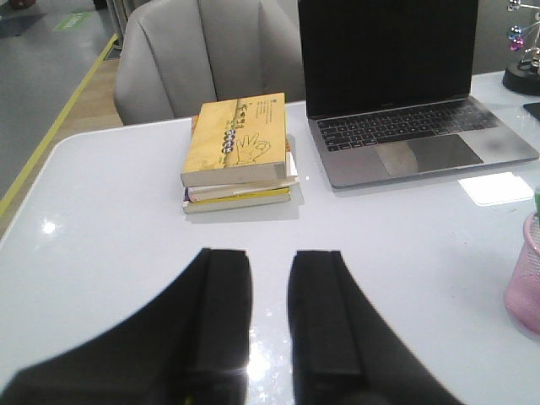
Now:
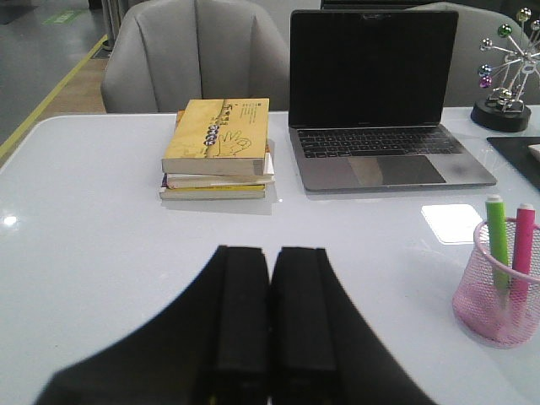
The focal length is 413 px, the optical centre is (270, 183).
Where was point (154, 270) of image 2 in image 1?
hidden
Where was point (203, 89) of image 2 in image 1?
[216, 87]
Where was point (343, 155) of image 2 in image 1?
[369, 144]
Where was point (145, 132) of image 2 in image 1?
[162, 141]
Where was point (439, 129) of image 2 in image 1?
[469, 102]
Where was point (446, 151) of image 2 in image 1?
[480, 126]
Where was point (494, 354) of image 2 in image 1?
out of view
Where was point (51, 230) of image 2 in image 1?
[81, 259]
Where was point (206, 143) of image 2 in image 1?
[224, 150]
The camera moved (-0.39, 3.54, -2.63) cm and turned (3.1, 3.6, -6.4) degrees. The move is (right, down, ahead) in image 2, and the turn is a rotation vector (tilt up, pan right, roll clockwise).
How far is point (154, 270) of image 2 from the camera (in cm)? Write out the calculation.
Same point in image 1: hidden, so can't triangulate
Depth ≈ 49.0 cm
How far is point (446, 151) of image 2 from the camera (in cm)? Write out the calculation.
Same point in image 1: (480, 126)
Lens distortion: small
With the camera's turn undone = (480, 126) rotated by (-3.1, -3.6, 6.4) degrees = (451, 171)
Shift in y = 171 − 151 = 20 px
Pixels from centre = 171 − 183 = -12 px
Depth = (focal length × move down − pixels from centre × move ahead) ÷ shift = (413 × 3.54 − (-12) × (-2.63)) ÷ 20 = (1462.02 − 31.56) ÷ 20 = 1430.46 ÷ 20 = 71.5 cm
